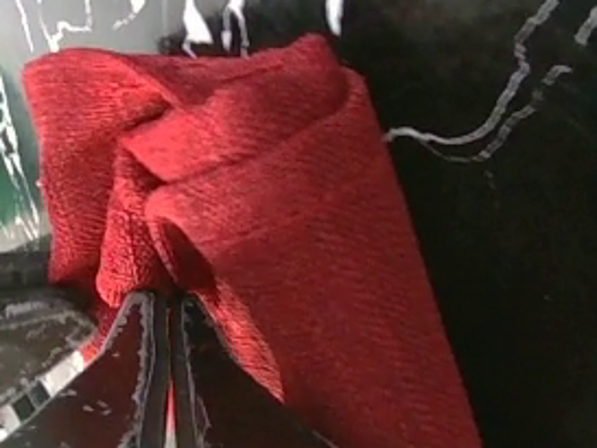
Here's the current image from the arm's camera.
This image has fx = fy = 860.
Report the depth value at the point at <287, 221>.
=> roughly 4.0in
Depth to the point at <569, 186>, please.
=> roughly 3.8in
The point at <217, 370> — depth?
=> roughly 4.0in
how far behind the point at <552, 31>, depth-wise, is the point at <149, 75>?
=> roughly 1.1in
